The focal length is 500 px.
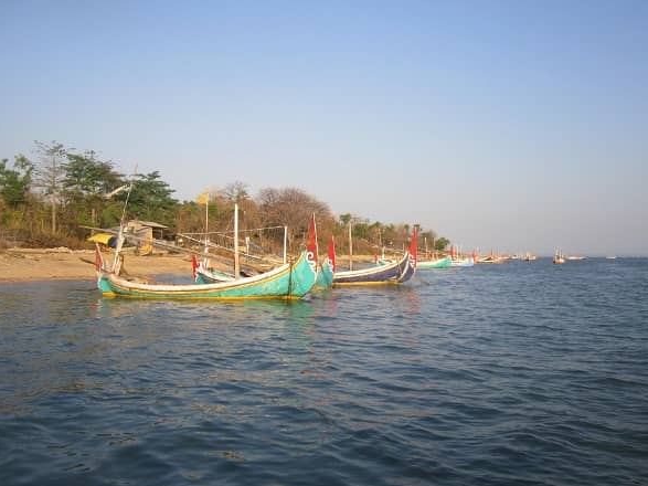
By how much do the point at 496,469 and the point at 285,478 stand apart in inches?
102

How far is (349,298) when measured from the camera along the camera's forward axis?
95.0 feet

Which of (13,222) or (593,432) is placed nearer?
(593,432)

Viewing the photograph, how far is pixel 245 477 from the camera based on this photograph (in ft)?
19.2

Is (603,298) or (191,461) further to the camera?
(603,298)

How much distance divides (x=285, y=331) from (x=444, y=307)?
11475mm

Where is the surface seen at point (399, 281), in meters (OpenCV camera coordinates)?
(5.79, 2.95, 38.76)

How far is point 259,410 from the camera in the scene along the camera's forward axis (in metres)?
8.32

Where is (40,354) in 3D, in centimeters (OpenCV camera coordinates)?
(-675, 264, 1210)

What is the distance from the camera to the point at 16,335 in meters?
14.3

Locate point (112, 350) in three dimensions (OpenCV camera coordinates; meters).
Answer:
(-5.35, 2.72, 12.81)

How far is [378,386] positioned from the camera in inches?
394

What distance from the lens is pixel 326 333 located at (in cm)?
1657

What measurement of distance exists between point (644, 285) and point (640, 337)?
3348 cm

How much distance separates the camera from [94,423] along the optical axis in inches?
298

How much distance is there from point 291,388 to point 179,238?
4217 centimetres

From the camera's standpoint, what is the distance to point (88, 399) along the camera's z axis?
28.7 feet

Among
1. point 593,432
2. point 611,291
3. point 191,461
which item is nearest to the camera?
point 191,461

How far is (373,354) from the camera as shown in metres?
13.3

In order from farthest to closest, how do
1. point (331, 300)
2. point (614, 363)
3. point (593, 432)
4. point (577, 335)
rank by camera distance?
point (331, 300) → point (577, 335) → point (614, 363) → point (593, 432)

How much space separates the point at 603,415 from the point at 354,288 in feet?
91.6

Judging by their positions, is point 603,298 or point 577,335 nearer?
point 577,335

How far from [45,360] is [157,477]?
7.11 meters
